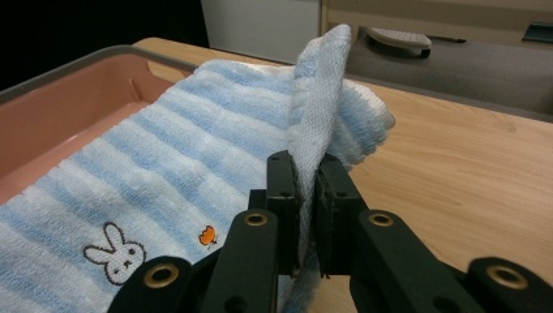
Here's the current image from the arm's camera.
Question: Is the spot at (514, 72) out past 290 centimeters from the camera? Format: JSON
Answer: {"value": false}

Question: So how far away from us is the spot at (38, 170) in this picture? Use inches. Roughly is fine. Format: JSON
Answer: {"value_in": 14}

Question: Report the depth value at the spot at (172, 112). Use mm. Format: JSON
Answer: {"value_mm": 169}

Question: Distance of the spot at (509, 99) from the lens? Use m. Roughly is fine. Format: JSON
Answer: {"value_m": 1.33}

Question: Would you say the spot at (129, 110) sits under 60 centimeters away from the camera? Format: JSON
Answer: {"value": true}

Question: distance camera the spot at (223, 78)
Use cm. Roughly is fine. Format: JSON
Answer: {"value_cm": 19}

